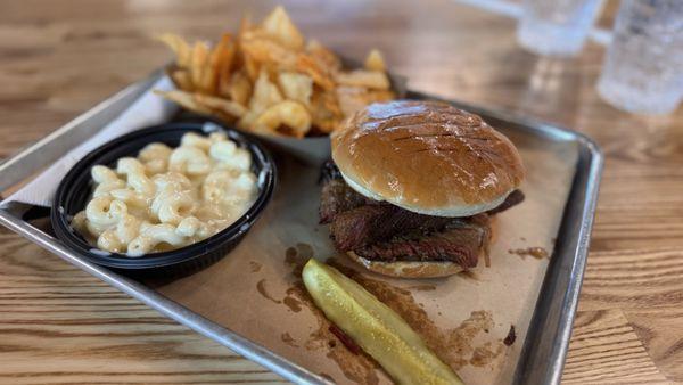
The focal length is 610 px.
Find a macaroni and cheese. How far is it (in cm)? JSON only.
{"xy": [167, 196], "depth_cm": 32.5}
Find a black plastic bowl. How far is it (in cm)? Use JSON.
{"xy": [164, 260], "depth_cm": 30.1}
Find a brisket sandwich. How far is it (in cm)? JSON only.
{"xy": [418, 187], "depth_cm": 30.7}
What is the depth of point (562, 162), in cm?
41.7
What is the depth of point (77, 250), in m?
0.30
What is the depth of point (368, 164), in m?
0.32
